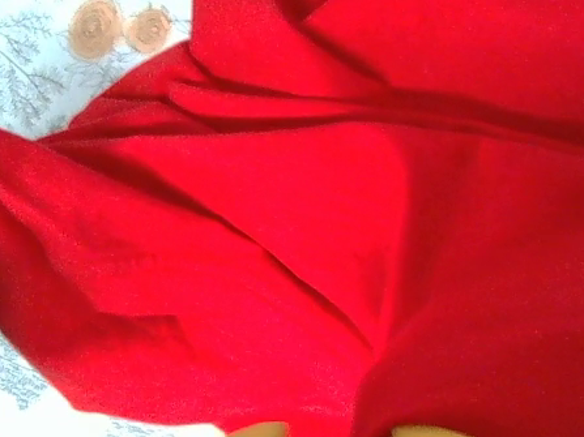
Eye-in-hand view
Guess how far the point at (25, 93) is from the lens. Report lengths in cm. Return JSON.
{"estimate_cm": 34.0}

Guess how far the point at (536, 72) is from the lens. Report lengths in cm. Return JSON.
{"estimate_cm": 18.8}

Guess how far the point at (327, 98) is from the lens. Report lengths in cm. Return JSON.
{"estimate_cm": 21.2}

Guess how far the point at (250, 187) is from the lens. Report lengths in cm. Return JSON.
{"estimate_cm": 20.1}

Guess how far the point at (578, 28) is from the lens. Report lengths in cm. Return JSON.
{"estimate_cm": 18.1}

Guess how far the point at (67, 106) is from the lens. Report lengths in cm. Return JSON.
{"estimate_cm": 32.5}

